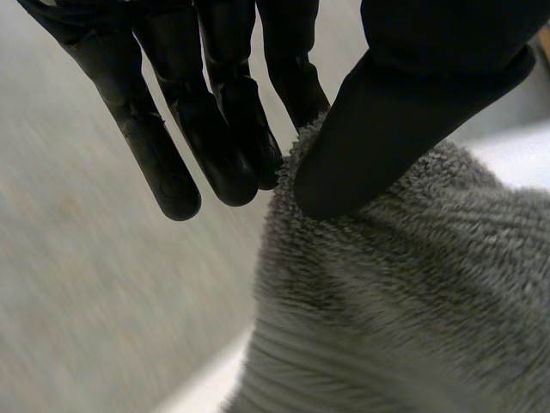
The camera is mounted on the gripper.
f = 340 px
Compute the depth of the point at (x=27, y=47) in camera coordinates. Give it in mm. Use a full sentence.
The point at (x=27, y=47) sits 576 mm from the camera.

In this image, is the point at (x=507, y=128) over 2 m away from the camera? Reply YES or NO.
NO.

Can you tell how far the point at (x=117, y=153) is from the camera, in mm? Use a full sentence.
The z-distance from the camera to the point at (x=117, y=153) is 622 mm.

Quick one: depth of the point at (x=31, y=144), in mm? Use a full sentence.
Relative to the camera, the point at (x=31, y=144) sits at a depth of 570 mm.

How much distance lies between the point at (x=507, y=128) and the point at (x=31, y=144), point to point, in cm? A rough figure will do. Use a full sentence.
The distance from the point at (x=507, y=128) to the point at (x=31, y=144) is 127 cm.

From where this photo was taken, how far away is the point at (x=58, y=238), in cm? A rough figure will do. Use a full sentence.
From the lens, the point at (x=58, y=238) is about 58 cm away.

